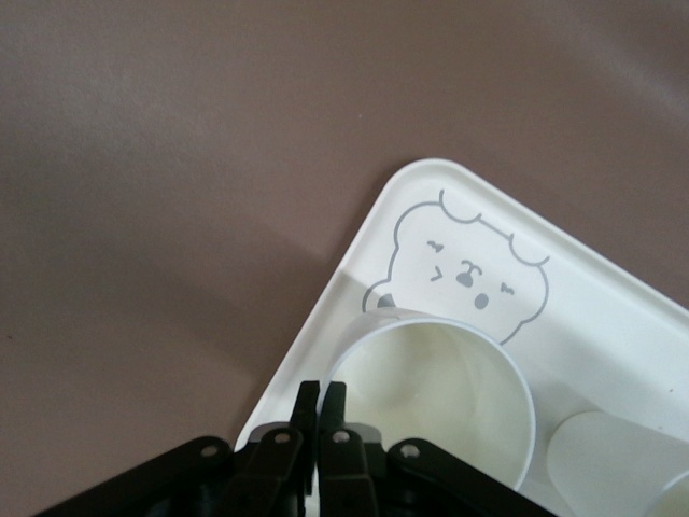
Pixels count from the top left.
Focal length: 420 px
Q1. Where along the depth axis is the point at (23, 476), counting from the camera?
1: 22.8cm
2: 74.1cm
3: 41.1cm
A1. 1

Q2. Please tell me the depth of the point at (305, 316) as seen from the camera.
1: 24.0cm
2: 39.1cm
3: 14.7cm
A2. 1

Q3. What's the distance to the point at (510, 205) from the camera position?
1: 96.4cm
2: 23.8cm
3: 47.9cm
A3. 2

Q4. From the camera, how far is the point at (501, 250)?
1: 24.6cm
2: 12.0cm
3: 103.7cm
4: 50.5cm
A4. 1

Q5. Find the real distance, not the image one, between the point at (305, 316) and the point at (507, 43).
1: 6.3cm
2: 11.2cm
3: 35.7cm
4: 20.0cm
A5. 4

